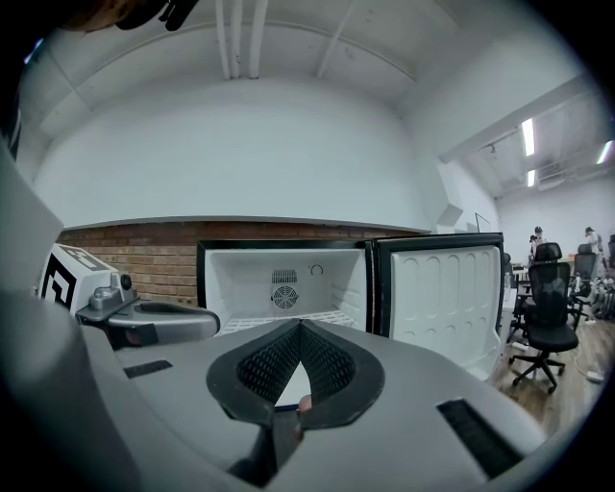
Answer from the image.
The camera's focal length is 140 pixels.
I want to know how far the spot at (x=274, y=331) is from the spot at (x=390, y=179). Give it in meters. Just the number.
1.355
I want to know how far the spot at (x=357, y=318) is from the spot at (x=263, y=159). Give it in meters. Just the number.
0.908
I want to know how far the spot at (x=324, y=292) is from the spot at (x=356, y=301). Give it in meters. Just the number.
0.180
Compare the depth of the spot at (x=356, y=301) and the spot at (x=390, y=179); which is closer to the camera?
spot at (x=356, y=301)
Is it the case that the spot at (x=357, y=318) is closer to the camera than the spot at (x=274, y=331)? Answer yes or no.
no
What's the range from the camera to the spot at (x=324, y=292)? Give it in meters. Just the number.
0.548
